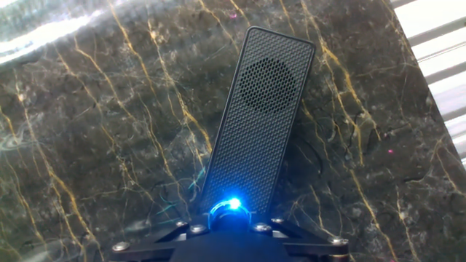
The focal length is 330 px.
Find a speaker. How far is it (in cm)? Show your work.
Location: (277, 54)
Endpoints: (236, 197), (282, 34)
Size in pixels = sqrt((282 - 236)**2 + (197 - 34)**2) = 169 px
Actual size ~ 13.4 cm
Distance = focal length * actual size / size in pixels = 330 * 13.4 / 169 = 26.2 cm
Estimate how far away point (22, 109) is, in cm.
32.6
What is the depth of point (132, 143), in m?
0.32
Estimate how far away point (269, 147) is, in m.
0.26
